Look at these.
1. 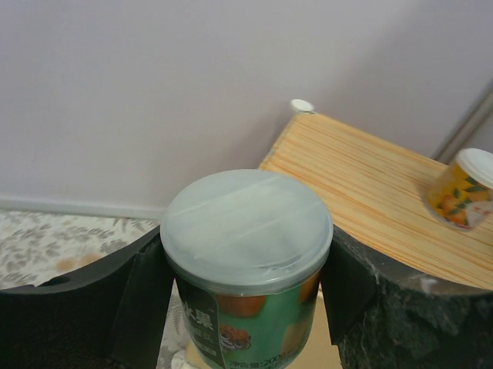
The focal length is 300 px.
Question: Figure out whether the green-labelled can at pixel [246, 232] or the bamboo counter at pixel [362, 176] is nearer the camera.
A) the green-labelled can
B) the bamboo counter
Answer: A)

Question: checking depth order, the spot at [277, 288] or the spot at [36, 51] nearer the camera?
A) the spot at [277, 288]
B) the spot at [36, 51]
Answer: A)

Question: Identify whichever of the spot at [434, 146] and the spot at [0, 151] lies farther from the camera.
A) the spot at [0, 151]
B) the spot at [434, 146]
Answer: B)

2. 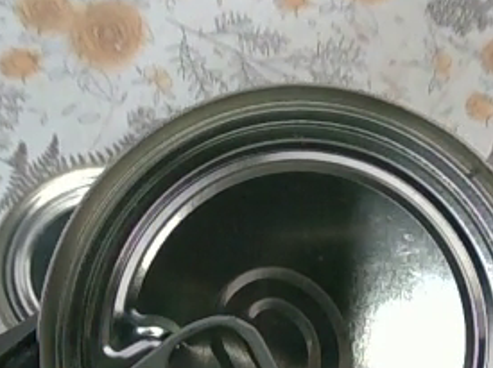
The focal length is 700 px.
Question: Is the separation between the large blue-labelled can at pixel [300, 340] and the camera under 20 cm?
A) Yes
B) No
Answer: A)

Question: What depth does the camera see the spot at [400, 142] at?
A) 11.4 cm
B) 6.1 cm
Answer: A)

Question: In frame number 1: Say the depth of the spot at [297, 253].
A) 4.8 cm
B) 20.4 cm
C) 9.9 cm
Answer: C)

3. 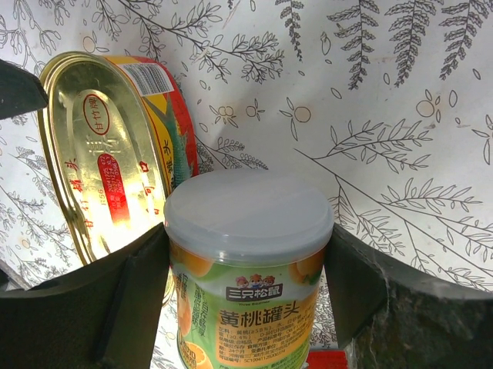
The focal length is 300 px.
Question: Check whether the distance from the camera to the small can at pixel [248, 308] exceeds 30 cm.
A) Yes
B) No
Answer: B)

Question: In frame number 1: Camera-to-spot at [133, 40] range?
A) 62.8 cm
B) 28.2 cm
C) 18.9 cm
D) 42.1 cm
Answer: D)

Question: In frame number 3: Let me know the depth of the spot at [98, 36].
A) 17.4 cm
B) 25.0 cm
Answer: A)

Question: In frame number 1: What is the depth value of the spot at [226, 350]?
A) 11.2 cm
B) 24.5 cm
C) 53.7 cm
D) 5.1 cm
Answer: A)

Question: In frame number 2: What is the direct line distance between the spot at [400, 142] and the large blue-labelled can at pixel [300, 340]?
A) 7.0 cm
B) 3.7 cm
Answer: B)

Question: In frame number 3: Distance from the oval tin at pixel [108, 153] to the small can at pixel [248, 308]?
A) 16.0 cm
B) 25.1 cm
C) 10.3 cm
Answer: C)

